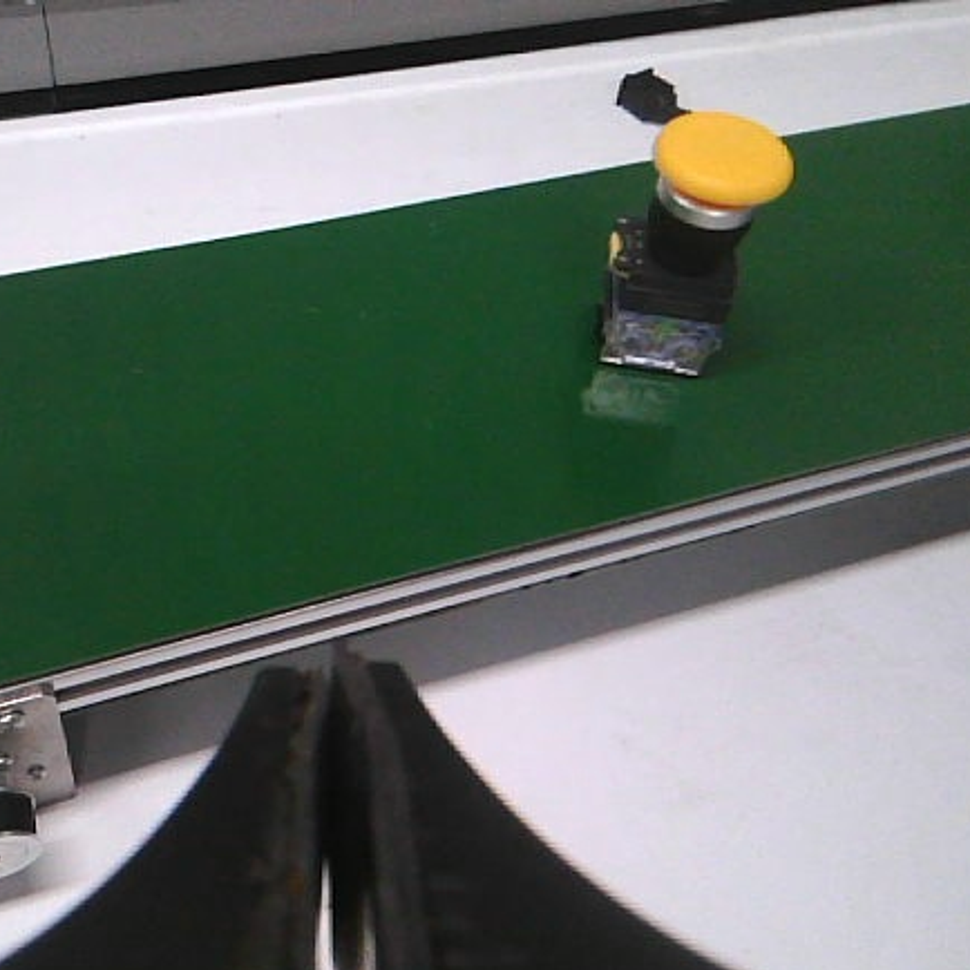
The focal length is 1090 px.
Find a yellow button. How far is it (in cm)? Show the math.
Location: (720, 157)
Edges: (655, 159), (792, 159)
Size in pixels = 792 - 655 = 137 px
Real size ≈ 3.6 cm
Depth = focal length × real size / size in pixels = 1090 × 3.6 / 137 = 28.6 cm
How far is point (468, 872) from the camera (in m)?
0.077
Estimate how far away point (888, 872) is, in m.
0.334
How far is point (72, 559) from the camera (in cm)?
30.1
